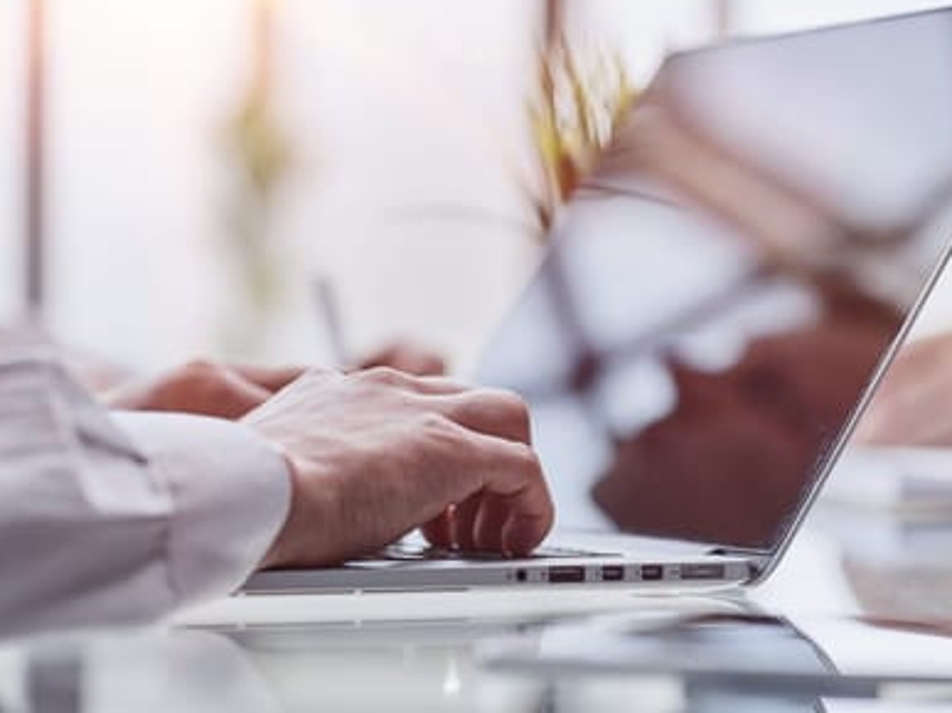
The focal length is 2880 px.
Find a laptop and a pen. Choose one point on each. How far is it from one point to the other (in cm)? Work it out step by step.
Laptop: at (739, 291), depth ≈ 110.2 cm
Pen: at (330, 320), depth ≈ 147.0 cm
Gap in the image plane ≈ 19.7 cm
Depth gap = 147.0 - 110.2 = 36.8 cm
Distance = √(gap in the image plane² + depth gap²) = √(19.7² + 36.8²) = 41.7 cm
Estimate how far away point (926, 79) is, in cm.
107.8
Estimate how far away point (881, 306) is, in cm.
102.2
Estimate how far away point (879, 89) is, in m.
1.101
